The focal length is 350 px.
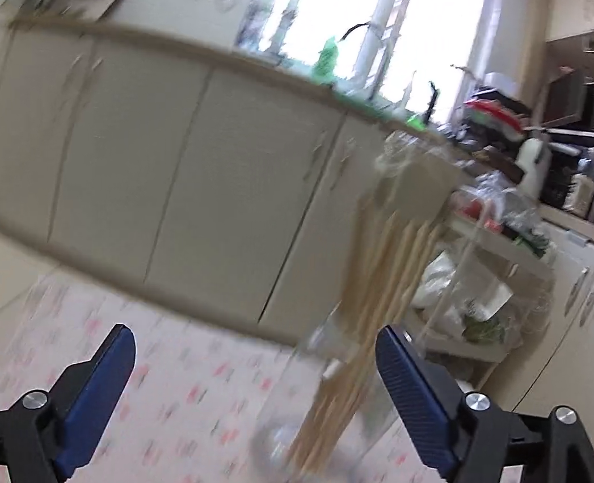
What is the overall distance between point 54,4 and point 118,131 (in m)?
0.909

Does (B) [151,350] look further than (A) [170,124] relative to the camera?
No

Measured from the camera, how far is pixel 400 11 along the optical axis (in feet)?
4.498

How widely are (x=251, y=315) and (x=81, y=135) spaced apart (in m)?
0.752

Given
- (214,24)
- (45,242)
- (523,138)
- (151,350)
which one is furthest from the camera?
(214,24)

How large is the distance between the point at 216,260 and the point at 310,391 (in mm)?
824

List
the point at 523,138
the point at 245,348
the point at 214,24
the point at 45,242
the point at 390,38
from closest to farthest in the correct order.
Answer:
the point at 245,348 < the point at 45,242 < the point at 523,138 < the point at 214,24 < the point at 390,38

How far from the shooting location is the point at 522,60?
1.295 metres

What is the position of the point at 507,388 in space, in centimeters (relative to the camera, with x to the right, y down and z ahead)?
(66.1, 44.5, 86.5)

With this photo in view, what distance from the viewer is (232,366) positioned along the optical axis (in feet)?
0.971

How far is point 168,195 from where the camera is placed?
0.921m

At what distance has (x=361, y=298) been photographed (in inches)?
8.18

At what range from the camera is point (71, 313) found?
250 millimetres

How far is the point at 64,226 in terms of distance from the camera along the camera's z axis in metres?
0.932

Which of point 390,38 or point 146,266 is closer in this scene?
point 146,266

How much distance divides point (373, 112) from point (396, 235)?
29.86 inches

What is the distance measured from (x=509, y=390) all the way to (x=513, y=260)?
42.9 cm

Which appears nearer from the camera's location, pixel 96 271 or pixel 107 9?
pixel 96 271

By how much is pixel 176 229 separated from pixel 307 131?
454 mm

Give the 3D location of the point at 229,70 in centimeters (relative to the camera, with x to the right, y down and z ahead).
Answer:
(-16.8, -45.0, 83.1)

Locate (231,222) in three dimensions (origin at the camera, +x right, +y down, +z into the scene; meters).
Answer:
(-0.181, -0.052, 0.954)

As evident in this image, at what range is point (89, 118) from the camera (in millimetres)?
834

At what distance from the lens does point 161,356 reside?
0.867 ft
